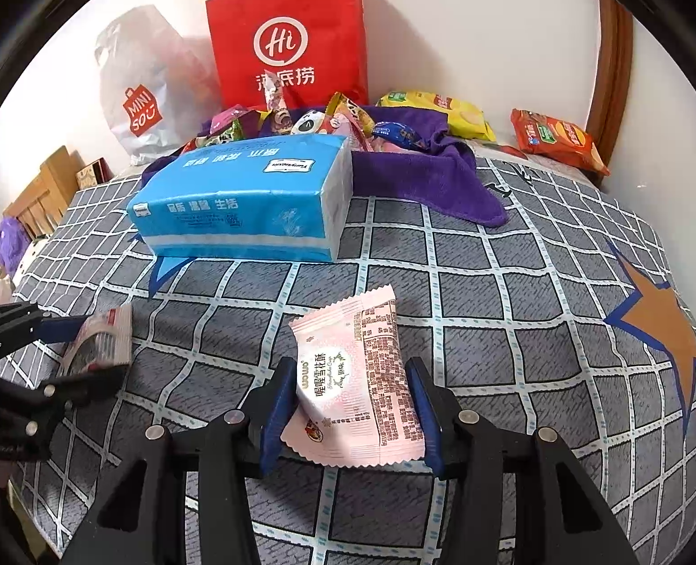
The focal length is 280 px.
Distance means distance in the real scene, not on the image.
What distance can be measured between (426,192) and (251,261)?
141mm

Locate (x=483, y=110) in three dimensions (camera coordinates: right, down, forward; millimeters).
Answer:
(250, -325, 395)

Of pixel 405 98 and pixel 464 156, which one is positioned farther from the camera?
pixel 405 98

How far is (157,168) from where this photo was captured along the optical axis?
252 millimetres

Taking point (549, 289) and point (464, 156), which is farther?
point (464, 156)

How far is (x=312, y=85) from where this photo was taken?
1.071 feet

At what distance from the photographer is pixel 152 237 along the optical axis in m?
0.170

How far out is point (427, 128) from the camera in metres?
0.286

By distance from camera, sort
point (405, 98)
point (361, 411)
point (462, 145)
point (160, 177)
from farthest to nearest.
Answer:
point (405, 98) → point (462, 145) → point (160, 177) → point (361, 411)

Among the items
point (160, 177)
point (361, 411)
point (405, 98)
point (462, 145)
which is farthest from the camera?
point (405, 98)

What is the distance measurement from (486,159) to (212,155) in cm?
27.8

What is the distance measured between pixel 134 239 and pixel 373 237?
0.227 metres

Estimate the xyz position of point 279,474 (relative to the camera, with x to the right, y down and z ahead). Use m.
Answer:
(-0.027, 0.075, 0.086)

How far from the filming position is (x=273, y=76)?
0.997 ft

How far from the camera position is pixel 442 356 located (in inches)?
4.86

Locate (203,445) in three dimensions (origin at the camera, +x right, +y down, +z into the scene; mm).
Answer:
(-44, 48, 64)

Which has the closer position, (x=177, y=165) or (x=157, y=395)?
(x=157, y=395)

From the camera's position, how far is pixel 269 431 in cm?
7.2

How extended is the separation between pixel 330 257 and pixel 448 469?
0.424 ft

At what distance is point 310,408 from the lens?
0.098 m

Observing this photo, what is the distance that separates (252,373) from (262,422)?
0.173ft

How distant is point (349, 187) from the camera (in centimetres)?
19.7

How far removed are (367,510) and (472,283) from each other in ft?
0.434
